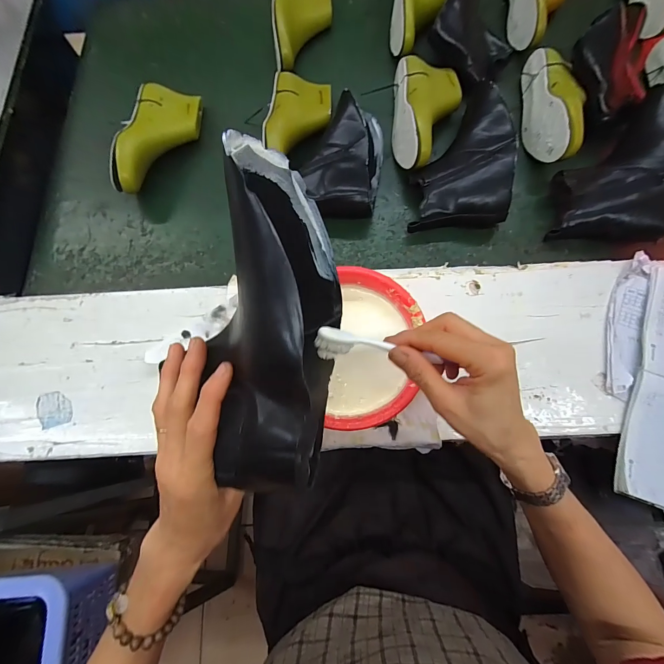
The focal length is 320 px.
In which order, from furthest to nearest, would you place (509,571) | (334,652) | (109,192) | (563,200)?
(109,192), (563,200), (509,571), (334,652)

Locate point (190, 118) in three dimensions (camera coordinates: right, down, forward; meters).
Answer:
(-0.257, -0.389, 0.586)

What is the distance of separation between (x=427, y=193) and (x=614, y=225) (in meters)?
0.28

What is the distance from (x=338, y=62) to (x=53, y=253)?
2.125 ft

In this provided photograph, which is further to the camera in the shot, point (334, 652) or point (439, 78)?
point (439, 78)

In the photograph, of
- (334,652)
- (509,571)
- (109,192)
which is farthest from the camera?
(109,192)

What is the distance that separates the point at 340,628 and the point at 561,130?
698 millimetres

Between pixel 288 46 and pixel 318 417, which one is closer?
pixel 318 417

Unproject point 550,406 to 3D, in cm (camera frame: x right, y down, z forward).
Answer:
(28.7, 9.8, 42.5)

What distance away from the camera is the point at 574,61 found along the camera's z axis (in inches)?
21.09

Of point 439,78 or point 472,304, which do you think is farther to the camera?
point 439,78

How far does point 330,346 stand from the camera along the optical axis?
0.27 metres

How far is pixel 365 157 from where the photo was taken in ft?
1.74

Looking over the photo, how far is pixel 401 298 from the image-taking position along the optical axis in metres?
0.40

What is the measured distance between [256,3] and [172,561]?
98.1cm

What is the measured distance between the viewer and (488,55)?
592 millimetres

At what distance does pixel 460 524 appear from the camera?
1.372 feet

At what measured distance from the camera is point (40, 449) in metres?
0.43

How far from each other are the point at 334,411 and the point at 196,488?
0.617 ft

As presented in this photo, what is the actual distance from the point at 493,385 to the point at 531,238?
0.39 meters

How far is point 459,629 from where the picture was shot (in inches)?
9.90

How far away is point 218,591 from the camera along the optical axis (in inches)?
39.47

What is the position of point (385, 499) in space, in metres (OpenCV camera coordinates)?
(0.073, 0.228, 0.439)
